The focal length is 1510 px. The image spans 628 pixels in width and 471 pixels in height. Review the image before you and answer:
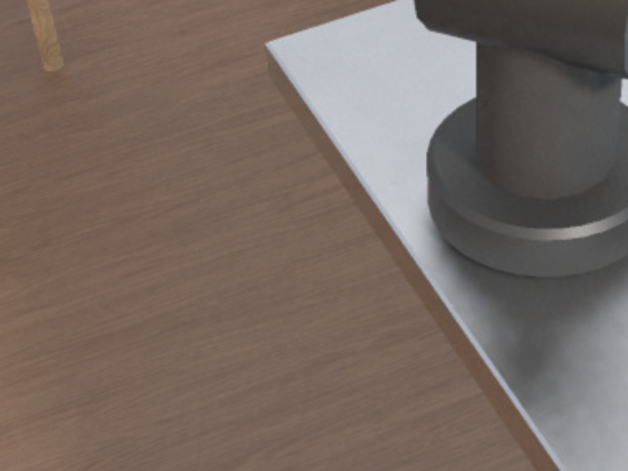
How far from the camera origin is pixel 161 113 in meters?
2.020

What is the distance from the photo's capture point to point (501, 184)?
80.1 cm

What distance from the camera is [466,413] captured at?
1618 millimetres

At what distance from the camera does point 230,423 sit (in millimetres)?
1632

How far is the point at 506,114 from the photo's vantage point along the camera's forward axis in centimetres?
76.6

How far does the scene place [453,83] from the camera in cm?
92.3

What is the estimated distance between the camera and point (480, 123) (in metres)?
0.793

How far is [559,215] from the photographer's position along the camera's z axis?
784mm
